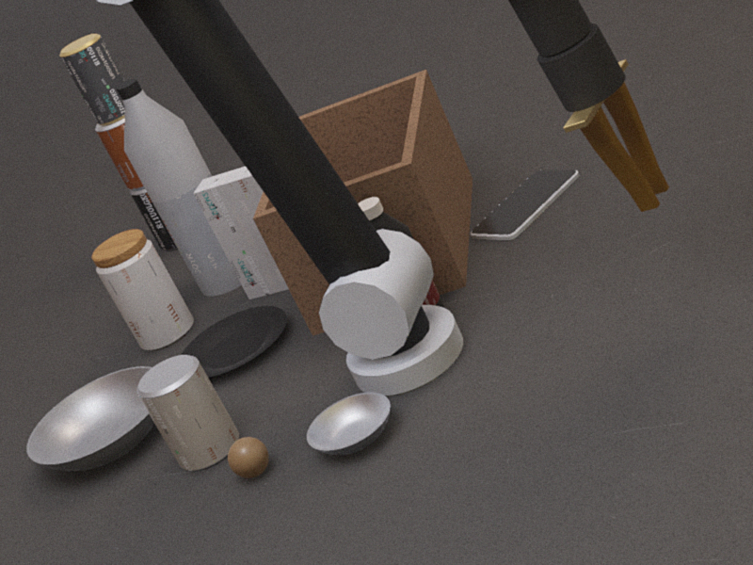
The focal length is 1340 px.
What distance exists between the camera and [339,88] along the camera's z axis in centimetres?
243.6

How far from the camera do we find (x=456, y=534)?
46.71 inches

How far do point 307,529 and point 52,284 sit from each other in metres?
1.018

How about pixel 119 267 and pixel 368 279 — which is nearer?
pixel 368 279

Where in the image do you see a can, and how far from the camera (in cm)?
(95,77), 194.7 cm

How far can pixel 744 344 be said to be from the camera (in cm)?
125.4

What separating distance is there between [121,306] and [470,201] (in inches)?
18.82

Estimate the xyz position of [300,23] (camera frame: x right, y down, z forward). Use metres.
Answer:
(-0.167, -0.572, 2.951)

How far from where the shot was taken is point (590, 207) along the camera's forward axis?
1.622 metres

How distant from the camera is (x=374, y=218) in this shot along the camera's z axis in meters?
1.493

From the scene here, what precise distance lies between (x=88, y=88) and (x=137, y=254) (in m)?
0.357

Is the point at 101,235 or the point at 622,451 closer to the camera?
the point at 622,451

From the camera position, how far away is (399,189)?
1.525m

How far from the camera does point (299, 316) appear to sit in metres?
1.692

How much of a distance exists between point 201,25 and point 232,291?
61.3 cm

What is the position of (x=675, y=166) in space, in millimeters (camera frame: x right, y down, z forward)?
(363, -141, 1624)

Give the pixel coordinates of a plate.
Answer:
(236, 339)

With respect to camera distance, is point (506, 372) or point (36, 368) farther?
point (36, 368)

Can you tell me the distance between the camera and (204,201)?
68.07 inches
